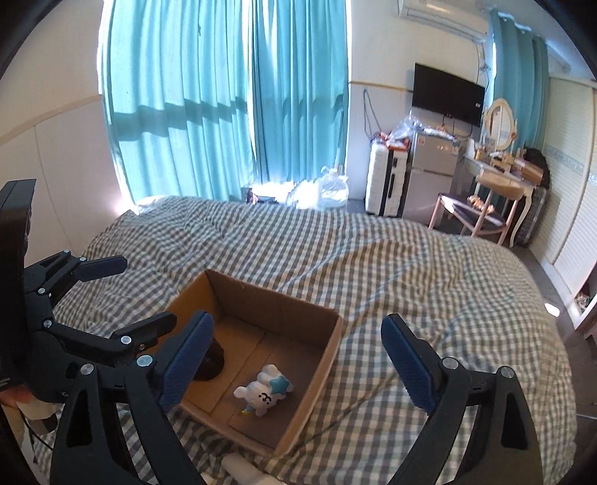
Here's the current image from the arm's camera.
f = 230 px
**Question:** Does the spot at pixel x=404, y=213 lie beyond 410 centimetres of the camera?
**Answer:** No

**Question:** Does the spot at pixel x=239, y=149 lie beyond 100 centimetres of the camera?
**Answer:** Yes

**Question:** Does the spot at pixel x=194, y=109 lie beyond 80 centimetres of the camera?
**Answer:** Yes

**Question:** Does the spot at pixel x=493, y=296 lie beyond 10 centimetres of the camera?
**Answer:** Yes

